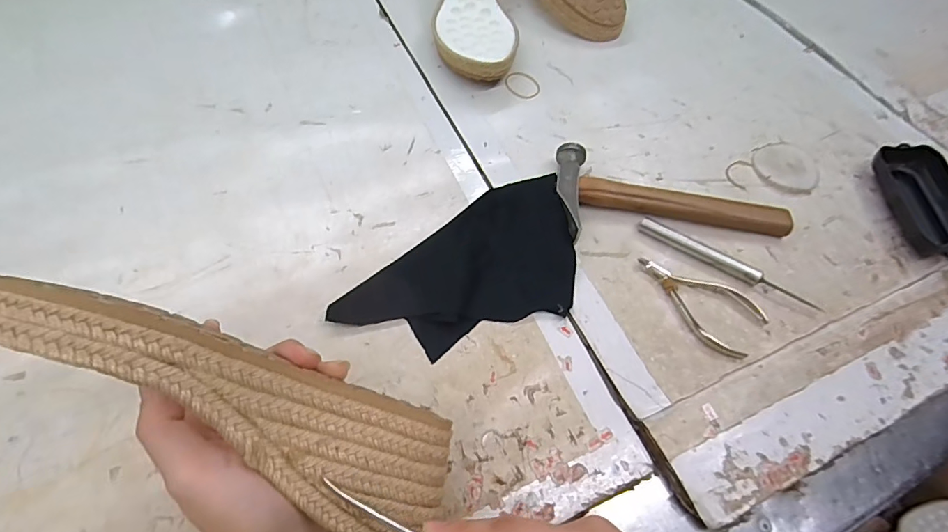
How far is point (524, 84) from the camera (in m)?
0.490
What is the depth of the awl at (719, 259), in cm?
37.7
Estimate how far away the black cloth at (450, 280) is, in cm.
36.4
